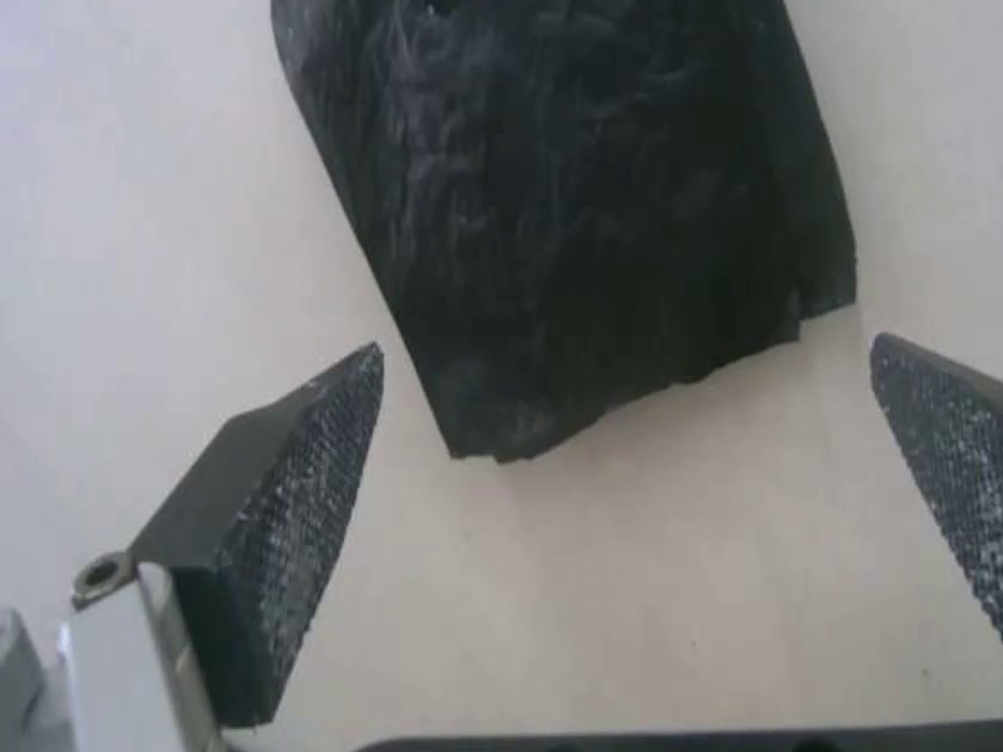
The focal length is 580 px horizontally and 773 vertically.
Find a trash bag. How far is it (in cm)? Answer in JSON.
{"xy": [560, 107], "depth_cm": 35.4}
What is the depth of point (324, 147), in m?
0.41
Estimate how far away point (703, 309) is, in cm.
38.3
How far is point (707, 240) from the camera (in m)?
0.36
